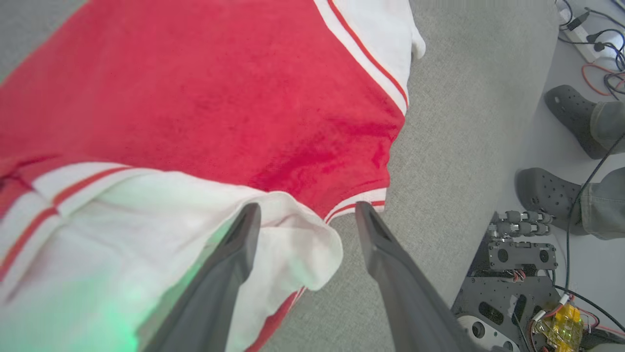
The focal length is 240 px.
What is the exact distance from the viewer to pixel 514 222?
422 millimetres

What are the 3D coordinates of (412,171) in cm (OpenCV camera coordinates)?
(8.1, 0.2, 19.4)

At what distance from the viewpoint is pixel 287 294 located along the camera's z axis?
0.400 ft

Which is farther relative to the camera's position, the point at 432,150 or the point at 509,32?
the point at 509,32

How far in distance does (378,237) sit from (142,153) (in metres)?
0.113

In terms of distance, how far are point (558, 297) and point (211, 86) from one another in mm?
710

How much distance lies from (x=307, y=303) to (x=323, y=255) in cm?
6.1

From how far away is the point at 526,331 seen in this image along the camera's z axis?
0.431 meters

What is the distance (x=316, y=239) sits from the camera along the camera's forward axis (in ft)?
0.392

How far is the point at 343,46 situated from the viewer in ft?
0.498

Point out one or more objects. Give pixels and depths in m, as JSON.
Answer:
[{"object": "garment", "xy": [196, 98], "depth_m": 0.120}, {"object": "cushion", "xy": [449, 122], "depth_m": 0.216}]

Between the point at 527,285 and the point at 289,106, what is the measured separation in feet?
1.948

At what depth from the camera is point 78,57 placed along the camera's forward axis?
108 mm

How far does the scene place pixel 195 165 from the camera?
0.119 metres

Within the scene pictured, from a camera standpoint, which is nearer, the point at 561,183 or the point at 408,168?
the point at 408,168

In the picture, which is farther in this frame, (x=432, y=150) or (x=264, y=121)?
(x=432, y=150)

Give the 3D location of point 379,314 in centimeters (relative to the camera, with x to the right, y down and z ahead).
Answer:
(4.8, 10.5, 17.1)

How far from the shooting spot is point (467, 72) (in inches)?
9.23
